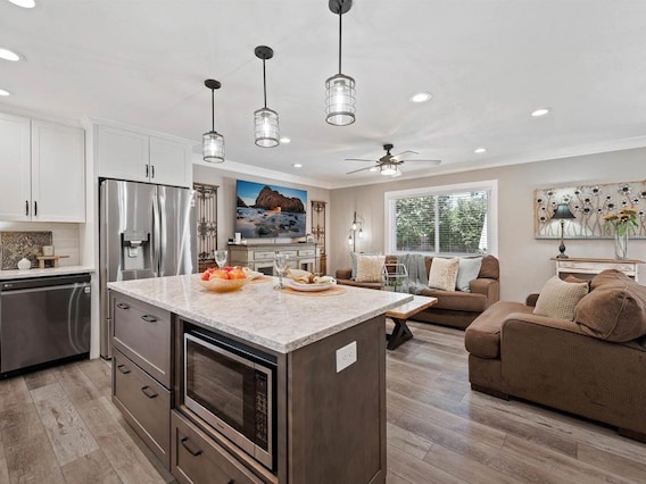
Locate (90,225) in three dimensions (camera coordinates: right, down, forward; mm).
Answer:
(-2467, -174, 3210)

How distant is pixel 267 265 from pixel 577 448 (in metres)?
4.30

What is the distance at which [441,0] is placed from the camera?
1635 millimetres

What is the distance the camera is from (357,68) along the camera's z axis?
2290mm

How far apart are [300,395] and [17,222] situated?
12.1ft

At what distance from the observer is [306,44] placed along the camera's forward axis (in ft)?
6.53

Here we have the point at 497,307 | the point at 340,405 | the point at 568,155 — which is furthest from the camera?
the point at 568,155

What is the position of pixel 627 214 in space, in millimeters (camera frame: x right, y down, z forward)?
(3790, -347, 3895)

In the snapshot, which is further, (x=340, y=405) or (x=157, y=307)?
(x=157, y=307)

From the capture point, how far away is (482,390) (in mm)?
2508

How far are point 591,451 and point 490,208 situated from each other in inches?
156

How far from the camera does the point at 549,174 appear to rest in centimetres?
462

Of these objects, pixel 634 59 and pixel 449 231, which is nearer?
pixel 634 59

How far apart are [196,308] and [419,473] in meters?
1.48

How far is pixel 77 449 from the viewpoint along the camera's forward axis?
6.03ft

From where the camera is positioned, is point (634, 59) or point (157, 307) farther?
point (634, 59)

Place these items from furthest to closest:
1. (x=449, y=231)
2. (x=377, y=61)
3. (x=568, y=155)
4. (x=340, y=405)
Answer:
(x=449, y=231) > (x=568, y=155) > (x=377, y=61) > (x=340, y=405)

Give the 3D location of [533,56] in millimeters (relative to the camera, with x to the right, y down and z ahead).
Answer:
(1469, -1297, 2167)

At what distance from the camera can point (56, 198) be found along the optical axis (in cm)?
312

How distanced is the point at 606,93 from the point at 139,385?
4266 mm

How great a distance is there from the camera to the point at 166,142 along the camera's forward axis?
3700 mm

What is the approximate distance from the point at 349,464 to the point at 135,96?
3.15 metres

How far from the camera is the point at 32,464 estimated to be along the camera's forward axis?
1.71 m
